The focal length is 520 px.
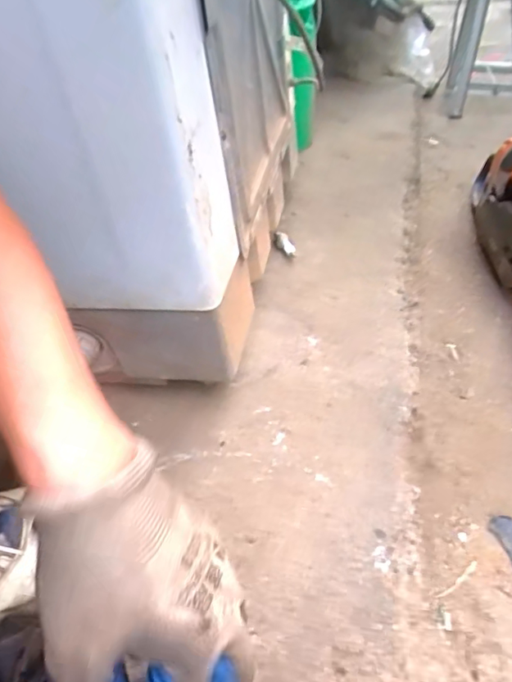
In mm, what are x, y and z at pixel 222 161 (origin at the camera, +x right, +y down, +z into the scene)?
(-30, -159, 448)

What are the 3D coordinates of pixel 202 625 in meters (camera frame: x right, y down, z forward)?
(-0.022, 0.120, 0.225)

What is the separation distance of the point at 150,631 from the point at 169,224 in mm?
284

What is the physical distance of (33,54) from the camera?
342 millimetres

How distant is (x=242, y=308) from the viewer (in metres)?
0.552

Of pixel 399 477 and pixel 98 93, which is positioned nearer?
pixel 98 93

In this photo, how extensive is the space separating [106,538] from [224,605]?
63 millimetres

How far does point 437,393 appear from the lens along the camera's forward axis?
679 mm

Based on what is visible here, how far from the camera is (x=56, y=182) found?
1.315 feet

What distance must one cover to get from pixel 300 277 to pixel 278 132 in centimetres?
19.9

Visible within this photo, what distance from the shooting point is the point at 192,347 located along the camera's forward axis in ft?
1.640

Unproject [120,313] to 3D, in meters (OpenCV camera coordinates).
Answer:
(-0.125, -0.026, 0.479)

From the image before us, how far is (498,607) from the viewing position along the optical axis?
0.495 m

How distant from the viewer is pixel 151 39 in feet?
1.026

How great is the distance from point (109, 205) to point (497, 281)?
65.3cm

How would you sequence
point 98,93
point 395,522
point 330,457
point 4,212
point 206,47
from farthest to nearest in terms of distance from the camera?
point 330,457, point 395,522, point 206,47, point 98,93, point 4,212

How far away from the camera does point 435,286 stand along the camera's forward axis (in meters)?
0.839

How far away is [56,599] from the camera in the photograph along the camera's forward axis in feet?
0.723

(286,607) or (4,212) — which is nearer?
(4,212)

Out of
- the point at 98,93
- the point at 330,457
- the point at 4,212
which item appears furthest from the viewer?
the point at 330,457

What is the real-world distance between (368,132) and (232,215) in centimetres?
70.7

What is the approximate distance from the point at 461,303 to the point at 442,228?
0.717ft
